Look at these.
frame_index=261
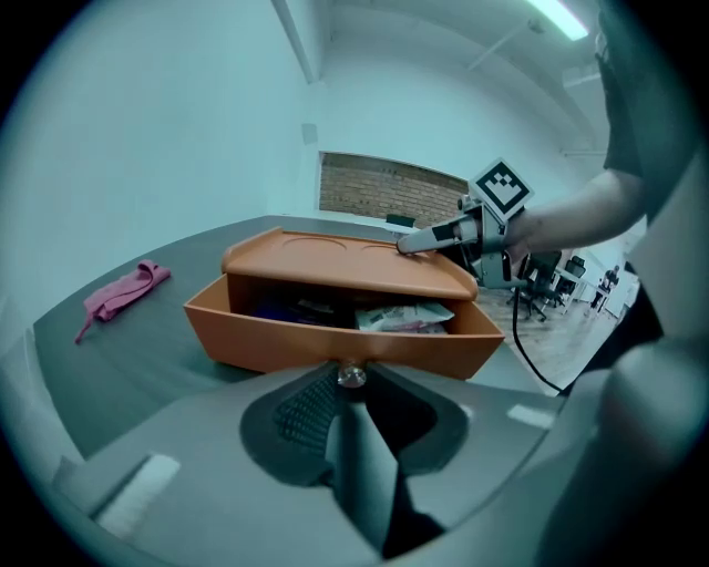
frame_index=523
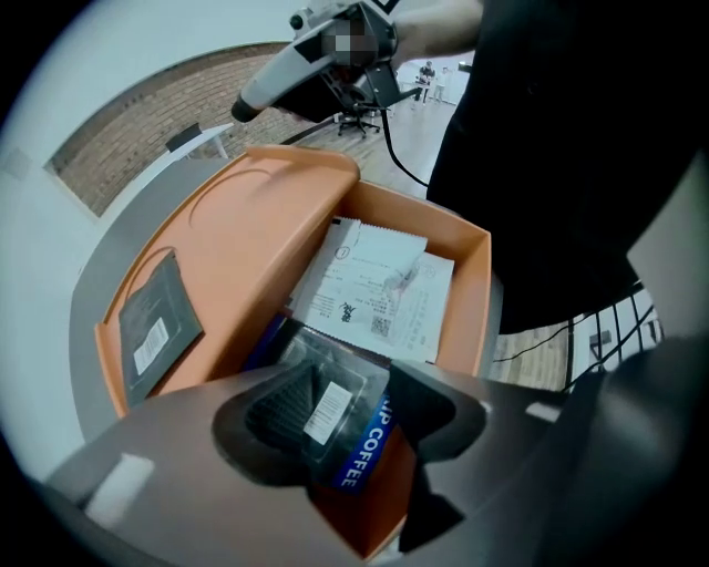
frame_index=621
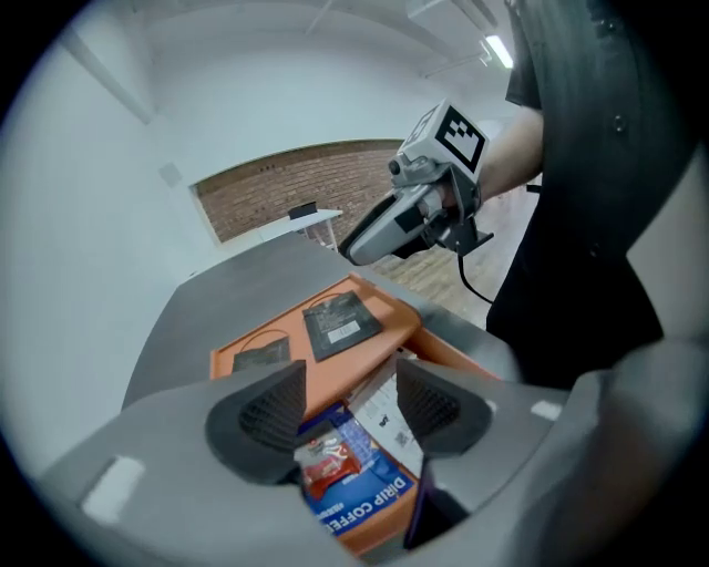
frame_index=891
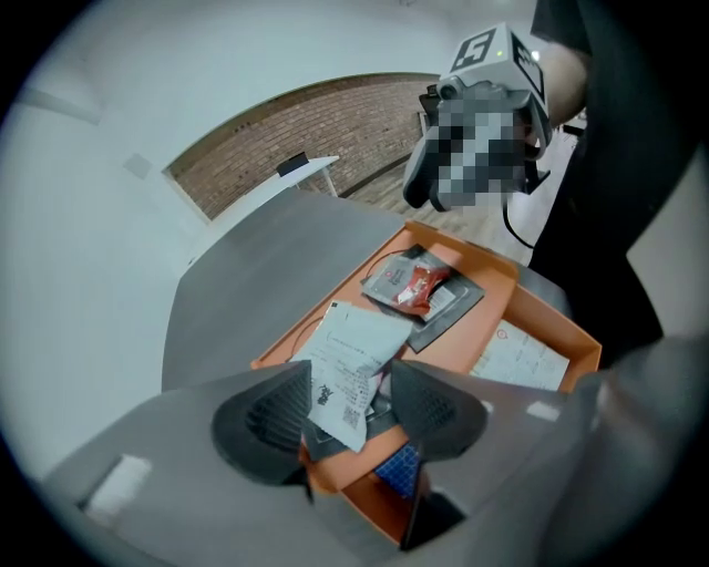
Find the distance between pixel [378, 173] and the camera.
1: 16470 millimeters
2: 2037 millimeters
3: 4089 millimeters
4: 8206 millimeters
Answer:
2
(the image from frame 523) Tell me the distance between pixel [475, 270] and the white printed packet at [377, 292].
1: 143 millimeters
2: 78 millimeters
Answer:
2
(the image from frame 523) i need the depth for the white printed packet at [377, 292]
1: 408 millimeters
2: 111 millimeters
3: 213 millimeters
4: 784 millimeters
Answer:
2
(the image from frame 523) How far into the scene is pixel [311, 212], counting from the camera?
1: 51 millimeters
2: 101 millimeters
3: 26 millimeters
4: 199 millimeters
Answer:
2
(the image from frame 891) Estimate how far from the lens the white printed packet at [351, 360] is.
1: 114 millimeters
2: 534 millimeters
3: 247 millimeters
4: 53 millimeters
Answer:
1
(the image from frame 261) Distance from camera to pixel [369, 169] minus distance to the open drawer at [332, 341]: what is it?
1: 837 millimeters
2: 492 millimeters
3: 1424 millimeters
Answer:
3
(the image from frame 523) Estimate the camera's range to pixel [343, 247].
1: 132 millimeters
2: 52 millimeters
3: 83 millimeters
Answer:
1
